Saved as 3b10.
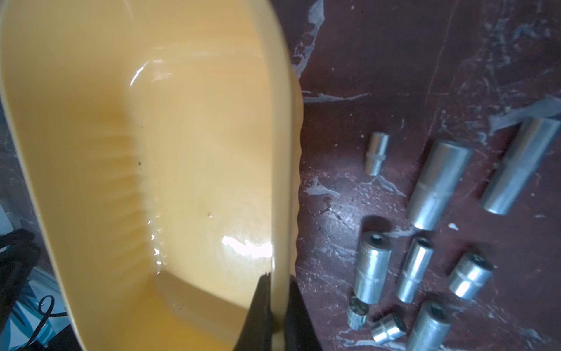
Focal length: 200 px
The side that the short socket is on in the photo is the right.
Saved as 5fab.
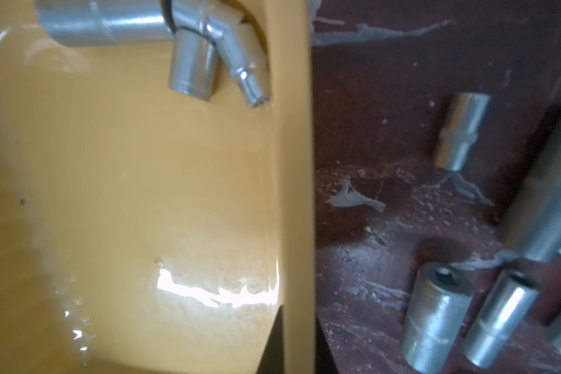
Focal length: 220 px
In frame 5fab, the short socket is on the right.
